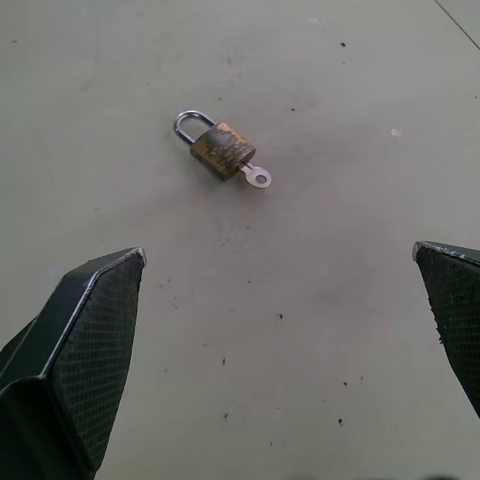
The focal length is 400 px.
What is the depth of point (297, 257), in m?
0.182
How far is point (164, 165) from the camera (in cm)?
19.8
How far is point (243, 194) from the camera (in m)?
0.196
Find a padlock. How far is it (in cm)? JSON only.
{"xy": [221, 147], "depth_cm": 19.8}
